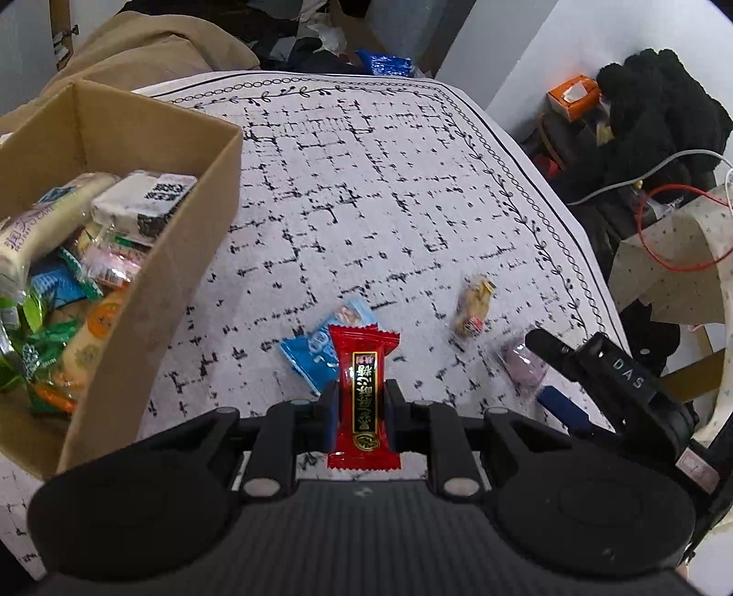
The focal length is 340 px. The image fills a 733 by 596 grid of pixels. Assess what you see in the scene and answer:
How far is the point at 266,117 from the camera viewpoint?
0.299m

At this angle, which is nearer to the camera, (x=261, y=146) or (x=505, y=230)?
(x=261, y=146)

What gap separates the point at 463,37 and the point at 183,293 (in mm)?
947

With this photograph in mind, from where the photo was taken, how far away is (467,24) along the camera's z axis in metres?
0.641

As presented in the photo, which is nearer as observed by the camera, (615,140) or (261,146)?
(261,146)

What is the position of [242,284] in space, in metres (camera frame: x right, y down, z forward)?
(-0.083, -0.015, 0.225)

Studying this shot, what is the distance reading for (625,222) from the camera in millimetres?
575

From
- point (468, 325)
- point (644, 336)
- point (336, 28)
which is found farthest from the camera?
point (336, 28)

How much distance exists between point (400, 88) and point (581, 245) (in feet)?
0.994

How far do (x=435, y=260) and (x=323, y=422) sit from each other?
0.673ft

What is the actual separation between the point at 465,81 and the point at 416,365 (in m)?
0.842

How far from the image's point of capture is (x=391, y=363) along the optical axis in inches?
8.88

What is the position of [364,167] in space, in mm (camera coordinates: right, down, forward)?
(2, -129, 301)

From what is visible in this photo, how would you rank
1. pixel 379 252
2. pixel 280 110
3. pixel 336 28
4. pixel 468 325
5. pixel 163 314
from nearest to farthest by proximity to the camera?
pixel 163 314 → pixel 468 325 → pixel 379 252 → pixel 280 110 → pixel 336 28

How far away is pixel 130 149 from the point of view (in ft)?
0.578

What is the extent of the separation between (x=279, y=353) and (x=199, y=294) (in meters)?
0.069

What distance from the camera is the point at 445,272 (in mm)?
272

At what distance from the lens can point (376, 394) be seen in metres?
0.131

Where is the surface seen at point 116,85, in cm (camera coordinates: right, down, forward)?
(-36.0, -32.3, 31.9)

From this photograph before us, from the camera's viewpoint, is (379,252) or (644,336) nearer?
(379,252)

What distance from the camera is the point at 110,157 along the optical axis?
0.182 meters

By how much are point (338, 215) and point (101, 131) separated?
0.202 m

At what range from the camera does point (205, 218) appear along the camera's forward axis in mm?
161
